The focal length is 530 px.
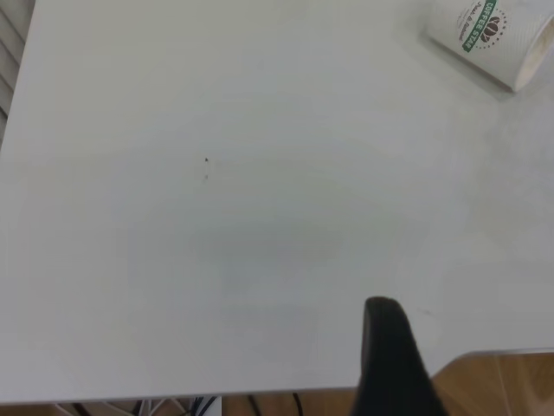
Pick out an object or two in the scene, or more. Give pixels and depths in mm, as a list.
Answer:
- wooden floor (502, 381): 1312 mm
- cup (493, 35): 551 mm

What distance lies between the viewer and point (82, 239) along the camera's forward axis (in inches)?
21.11

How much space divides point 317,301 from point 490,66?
31.5 centimetres

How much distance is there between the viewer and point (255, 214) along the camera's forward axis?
0.540 meters

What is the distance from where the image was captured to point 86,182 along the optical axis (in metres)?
0.564

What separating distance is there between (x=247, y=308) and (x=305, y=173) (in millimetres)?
155

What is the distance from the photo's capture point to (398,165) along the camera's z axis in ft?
1.828

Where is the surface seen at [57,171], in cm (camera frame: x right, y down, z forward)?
(-24.1, -4.6, 57.2)

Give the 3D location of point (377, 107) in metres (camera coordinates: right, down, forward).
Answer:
(0.105, -0.118, 0.590)

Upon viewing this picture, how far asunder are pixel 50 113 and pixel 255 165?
244mm

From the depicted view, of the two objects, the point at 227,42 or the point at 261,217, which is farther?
the point at 227,42

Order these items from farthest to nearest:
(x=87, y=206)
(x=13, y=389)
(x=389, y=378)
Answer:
(x=87, y=206), (x=13, y=389), (x=389, y=378)

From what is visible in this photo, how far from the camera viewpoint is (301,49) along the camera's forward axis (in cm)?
63.0

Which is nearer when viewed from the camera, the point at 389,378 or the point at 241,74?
the point at 389,378

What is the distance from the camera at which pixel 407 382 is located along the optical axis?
0.088 metres

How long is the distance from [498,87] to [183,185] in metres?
0.362

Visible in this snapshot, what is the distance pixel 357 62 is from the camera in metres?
0.618

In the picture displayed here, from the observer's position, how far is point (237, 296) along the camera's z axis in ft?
1.654
